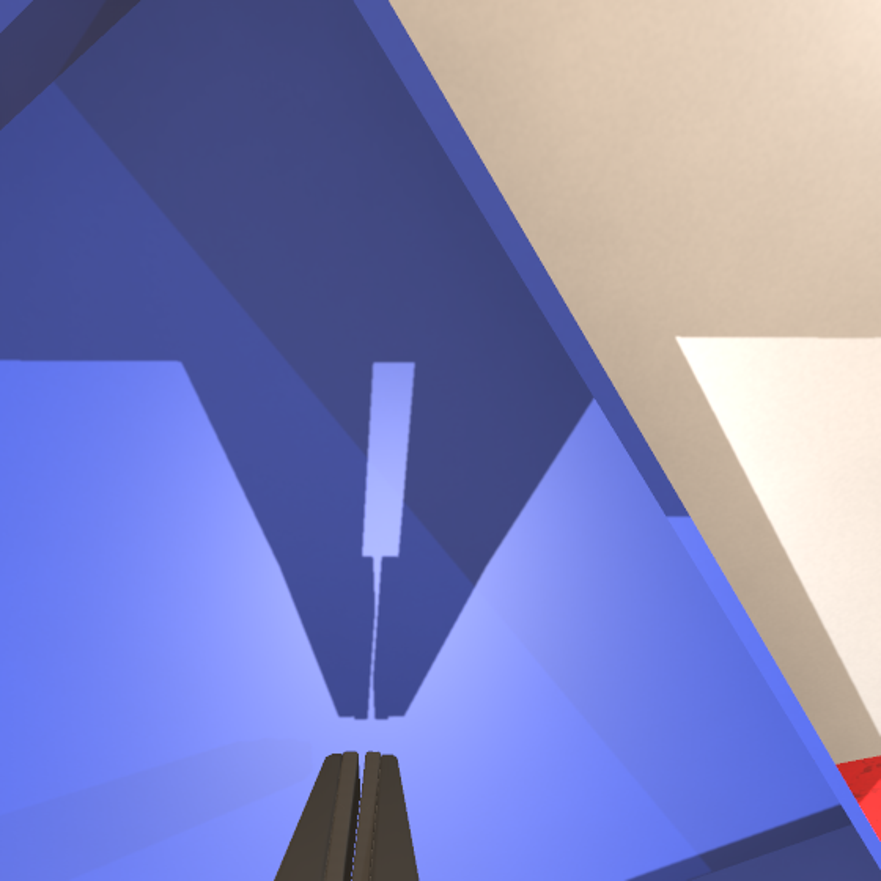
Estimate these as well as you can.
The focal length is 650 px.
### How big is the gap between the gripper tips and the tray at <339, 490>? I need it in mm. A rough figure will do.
47 millimeters

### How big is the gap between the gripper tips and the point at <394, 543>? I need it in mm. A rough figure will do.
39 millimeters

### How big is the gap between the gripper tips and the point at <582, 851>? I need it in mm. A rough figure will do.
56 millimeters

